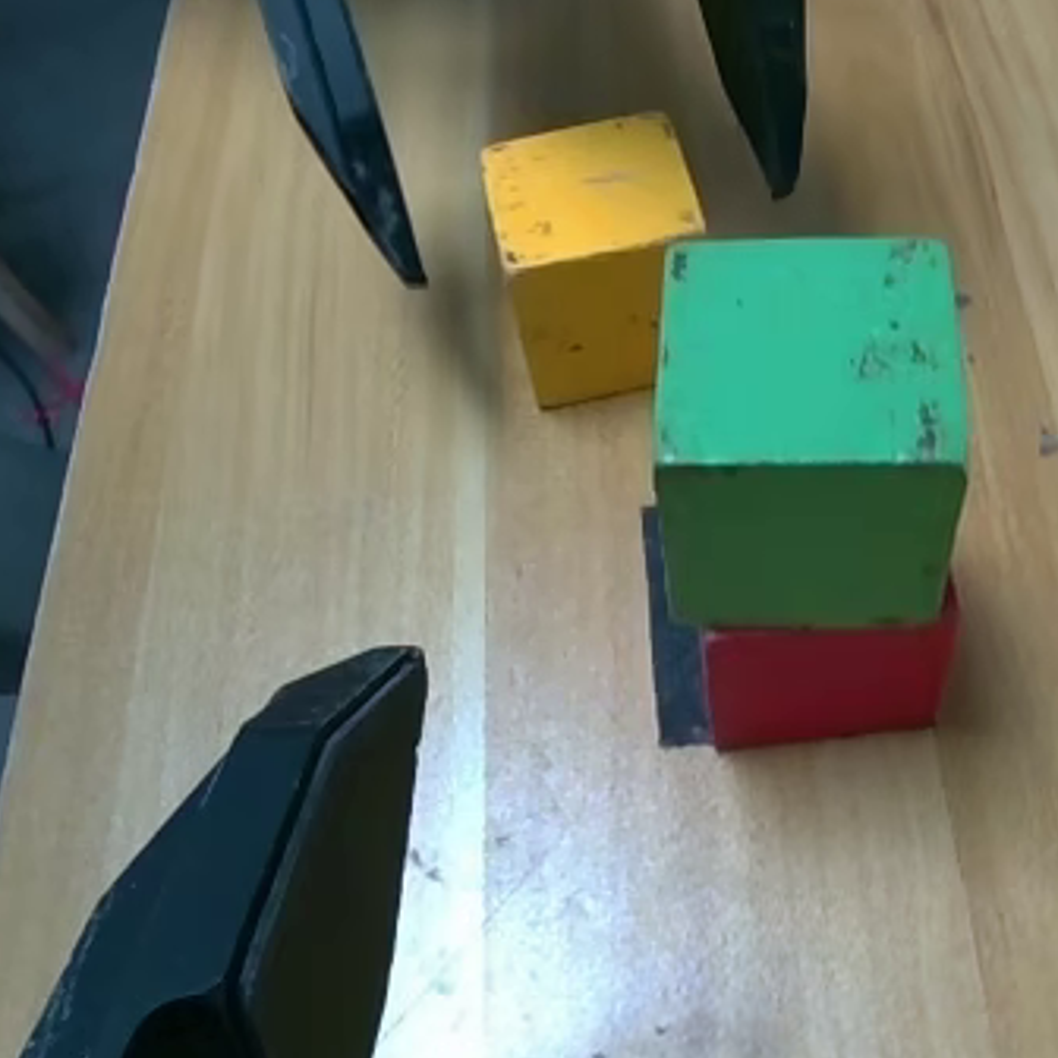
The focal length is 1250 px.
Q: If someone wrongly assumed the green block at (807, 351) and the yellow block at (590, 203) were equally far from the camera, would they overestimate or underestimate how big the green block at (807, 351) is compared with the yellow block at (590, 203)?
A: overestimate
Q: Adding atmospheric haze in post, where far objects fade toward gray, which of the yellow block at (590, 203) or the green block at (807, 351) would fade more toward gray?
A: the yellow block
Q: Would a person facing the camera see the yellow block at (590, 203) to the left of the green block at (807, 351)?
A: no
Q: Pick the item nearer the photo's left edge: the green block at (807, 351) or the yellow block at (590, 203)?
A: the yellow block
